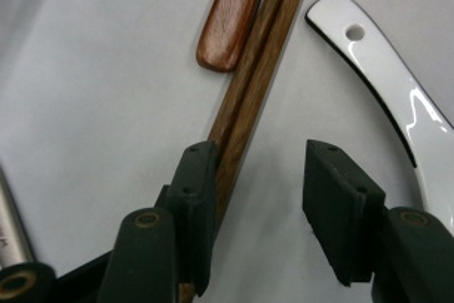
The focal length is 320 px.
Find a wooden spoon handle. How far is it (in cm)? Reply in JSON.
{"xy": [229, 21], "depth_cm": 11.7}
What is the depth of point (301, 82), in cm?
12.1
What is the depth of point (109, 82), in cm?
12.4
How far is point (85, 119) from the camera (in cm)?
12.4
